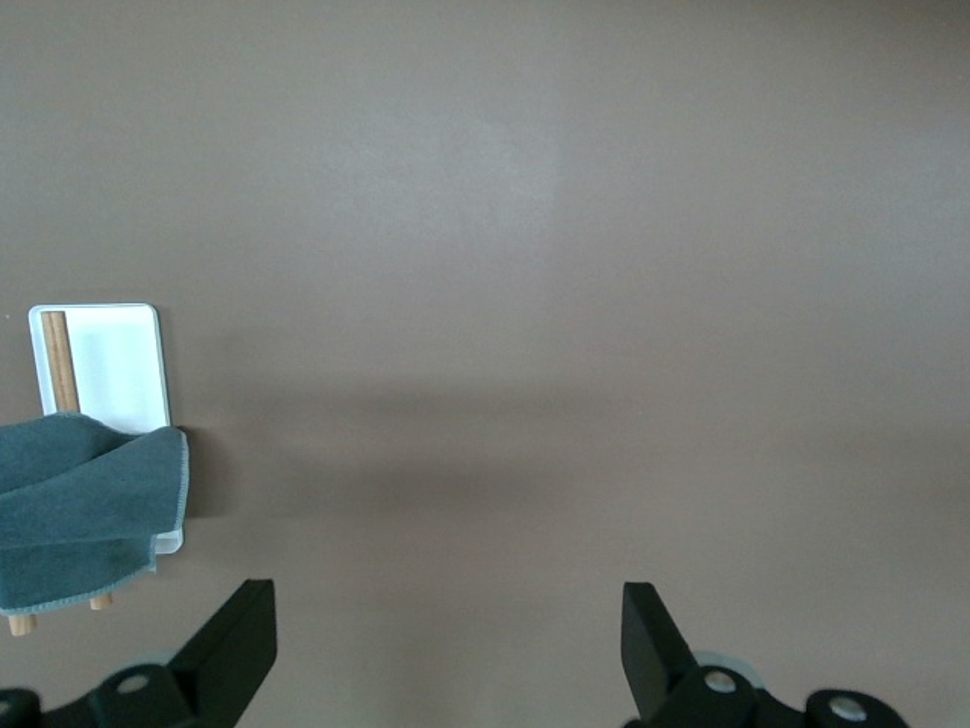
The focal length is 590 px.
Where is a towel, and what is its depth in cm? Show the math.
Position in the image: (88, 492)
Edges: (93, 419), (93, 596)
Size in pixels = 596 - 419 = 177 px
Actual size ≈ 14.1 cm
Distance from the camera = focal length * actual size / size in pixels = 590 * 14.1 / 177 = 47.0 cm
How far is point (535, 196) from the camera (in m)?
0.538
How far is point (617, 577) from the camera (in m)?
0.613
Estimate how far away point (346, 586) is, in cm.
59.3
